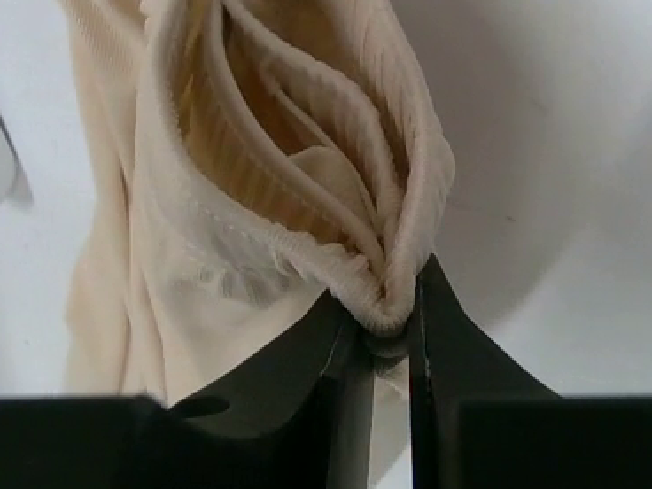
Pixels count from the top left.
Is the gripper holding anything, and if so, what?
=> Yes, it is pinching the edge of a piece of cream-coloured fabric.
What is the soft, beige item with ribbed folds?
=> A piece of fabric, probably a garment
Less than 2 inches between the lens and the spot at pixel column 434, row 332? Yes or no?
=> no
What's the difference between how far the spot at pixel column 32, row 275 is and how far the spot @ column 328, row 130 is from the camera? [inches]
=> 9.6 inches
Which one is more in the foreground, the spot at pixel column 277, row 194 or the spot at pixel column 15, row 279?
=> the spot at pixel column 277, row 194
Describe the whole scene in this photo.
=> A black two-fingered gripper reaches in from the bottom of the view and pinches a folded, cream-coloured cloth item with ribbed edges. The cloth hangs and spreads over a plain white surface, with a soft shadow to the right. Part of a pale object with a dark edge is just visible at the far left.
